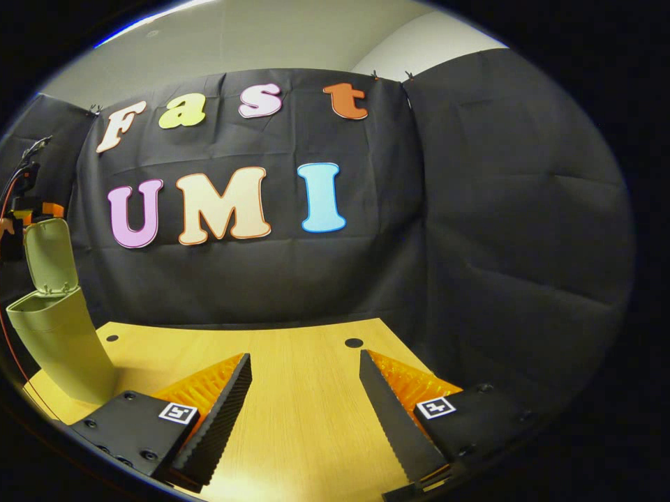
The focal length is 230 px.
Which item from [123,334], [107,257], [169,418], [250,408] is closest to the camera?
[169,418]

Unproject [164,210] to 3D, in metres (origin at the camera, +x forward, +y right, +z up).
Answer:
(0.732, -0.672, 0.211)

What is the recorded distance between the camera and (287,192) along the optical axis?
2.668ft

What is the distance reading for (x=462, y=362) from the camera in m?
0.743

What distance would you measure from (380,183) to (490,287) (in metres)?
0.588

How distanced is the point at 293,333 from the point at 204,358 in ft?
0.963

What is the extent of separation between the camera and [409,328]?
964mm

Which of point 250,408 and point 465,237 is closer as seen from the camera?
point 250,408

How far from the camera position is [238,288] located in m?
0.813

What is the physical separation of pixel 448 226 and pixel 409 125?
20.81 inches

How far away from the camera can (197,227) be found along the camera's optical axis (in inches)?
30.18

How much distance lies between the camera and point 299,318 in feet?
2.858

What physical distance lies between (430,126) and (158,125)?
1213mm

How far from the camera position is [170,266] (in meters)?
0.753

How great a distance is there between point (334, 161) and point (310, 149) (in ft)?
0.346

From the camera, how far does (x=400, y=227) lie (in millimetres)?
892

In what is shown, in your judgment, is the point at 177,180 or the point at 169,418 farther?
the point at 177,180

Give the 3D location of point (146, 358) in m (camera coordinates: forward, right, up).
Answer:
(0.408, -0.512, -0.333)

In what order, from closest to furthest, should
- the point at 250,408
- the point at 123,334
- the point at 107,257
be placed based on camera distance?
the point at 250,408 < the point at 123,334 < the point at 107,257

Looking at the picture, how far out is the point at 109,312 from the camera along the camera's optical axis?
67.8cm

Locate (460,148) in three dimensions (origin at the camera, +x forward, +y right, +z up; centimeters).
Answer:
(68.3, 47.7, 43.2)

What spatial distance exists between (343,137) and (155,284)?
1.035 m
